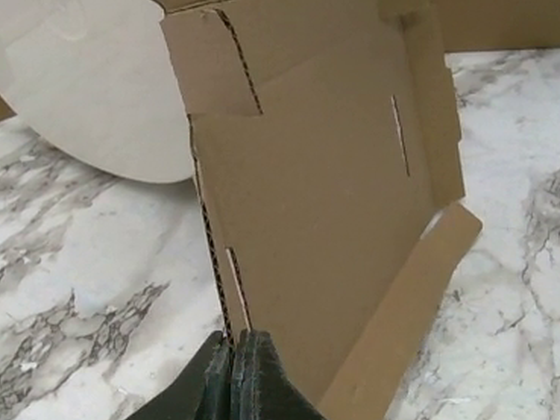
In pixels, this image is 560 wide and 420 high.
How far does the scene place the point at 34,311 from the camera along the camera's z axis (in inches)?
13.49

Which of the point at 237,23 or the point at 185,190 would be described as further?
the point at 185,190

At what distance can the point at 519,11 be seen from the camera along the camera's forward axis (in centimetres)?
57.5

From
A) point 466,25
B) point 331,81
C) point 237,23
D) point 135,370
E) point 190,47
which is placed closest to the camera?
point 190,47

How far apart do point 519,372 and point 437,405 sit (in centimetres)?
5.2

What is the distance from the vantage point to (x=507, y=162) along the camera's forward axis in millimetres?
456

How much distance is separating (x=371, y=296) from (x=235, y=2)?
0.508 feet

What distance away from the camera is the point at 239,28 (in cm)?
20.4

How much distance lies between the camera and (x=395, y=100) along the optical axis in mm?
338

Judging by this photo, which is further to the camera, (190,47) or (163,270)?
(163,270)

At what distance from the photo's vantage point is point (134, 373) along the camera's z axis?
309 mm

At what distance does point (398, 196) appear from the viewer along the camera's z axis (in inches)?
13.17

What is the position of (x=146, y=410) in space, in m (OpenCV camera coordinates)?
(-0.021, 0.031, 0.090)

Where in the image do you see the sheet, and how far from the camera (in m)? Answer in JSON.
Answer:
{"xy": [322, 190], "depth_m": 0.251}

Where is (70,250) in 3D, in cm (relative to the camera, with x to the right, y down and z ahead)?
(-13.6, 2.7, 38.2)

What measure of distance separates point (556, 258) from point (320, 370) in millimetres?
209

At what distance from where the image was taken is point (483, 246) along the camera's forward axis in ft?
1.265

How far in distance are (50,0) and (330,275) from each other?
232mm
